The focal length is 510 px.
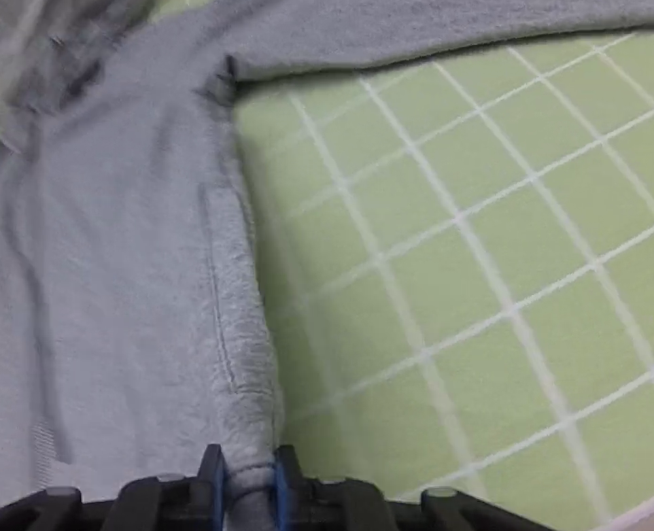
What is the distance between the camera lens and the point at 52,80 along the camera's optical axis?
0.455 m

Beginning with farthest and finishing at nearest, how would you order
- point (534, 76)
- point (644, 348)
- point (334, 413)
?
point (534, 76) → point (334, 413) → point (644, 348)

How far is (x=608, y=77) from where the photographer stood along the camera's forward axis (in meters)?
0.206

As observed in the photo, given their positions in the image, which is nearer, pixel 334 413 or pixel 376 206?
pixel 334 413

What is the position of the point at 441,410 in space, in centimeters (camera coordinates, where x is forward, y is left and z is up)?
(17.6, -4.3, -5.1)

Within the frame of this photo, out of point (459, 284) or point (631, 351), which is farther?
point (459, 284)

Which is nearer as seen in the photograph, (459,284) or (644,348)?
(644,348)

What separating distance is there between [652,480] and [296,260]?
176 millimetres

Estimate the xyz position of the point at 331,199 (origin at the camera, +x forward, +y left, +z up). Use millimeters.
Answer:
(242, -2, 32)

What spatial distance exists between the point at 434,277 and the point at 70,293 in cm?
22.1

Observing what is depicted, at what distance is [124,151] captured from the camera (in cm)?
32.2

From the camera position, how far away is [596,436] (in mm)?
148

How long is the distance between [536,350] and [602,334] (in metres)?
0.026

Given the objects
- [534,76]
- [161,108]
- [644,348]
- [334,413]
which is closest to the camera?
[644,348]

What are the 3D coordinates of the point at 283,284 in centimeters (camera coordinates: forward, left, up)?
(23.2, 2.0, -0.9)

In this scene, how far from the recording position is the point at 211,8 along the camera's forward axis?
1.204 feet

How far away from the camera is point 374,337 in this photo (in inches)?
7.90

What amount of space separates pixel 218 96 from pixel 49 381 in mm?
203

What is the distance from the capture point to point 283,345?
0.714 ft

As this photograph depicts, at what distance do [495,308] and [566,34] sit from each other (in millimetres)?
160

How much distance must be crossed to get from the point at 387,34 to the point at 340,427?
0.720ft

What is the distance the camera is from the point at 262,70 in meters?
0.293

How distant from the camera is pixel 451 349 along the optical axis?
0.185 m
